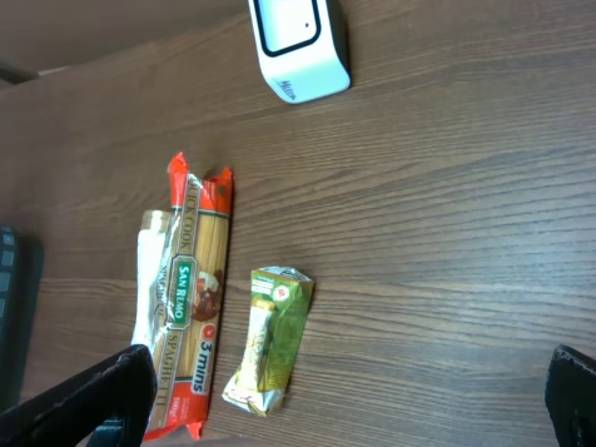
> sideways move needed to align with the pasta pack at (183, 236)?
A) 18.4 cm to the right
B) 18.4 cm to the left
B) 18.4 cm to the left
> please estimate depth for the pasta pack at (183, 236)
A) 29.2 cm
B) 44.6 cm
B) 44.6 cm
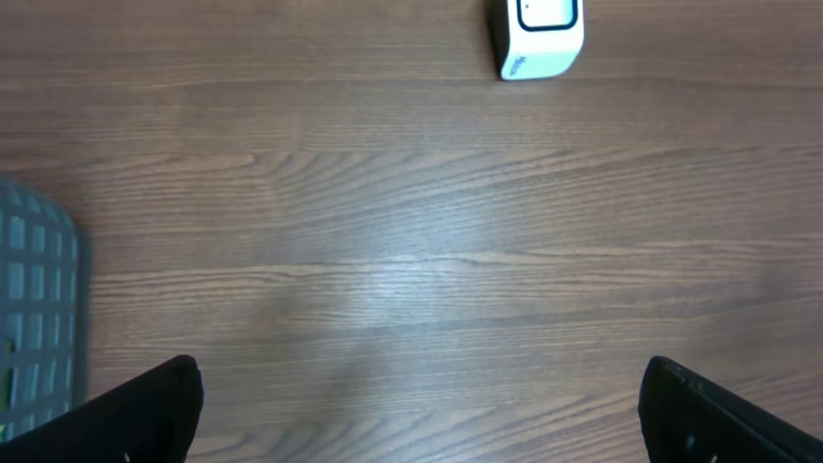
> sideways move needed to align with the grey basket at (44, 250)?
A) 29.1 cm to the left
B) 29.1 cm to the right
A) 29.1 cm to the left
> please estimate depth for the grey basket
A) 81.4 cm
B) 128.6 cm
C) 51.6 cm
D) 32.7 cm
D) 32.7 cm
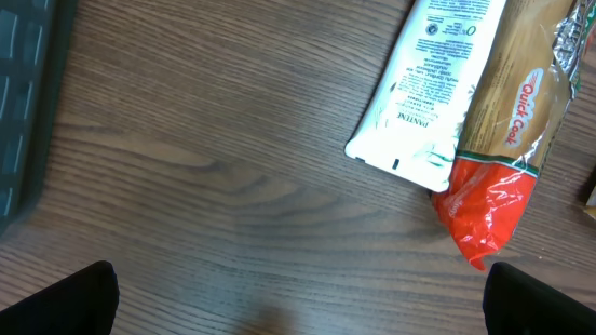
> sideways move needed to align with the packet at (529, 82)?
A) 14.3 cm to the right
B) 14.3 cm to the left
A) 14.3 cm to the right
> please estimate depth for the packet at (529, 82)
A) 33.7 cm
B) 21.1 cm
B) 21.1 cm
